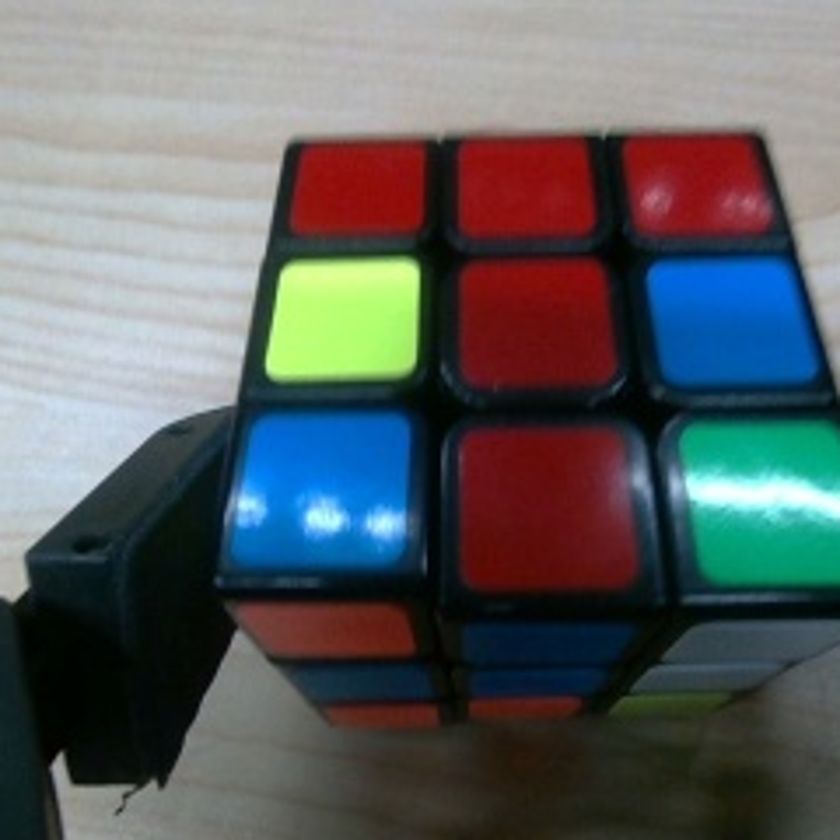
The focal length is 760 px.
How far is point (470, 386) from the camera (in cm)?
6.2
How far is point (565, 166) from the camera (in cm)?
7.4
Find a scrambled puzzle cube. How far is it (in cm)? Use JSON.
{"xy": [551, 526], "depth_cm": 5.7}
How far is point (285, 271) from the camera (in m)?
0.069
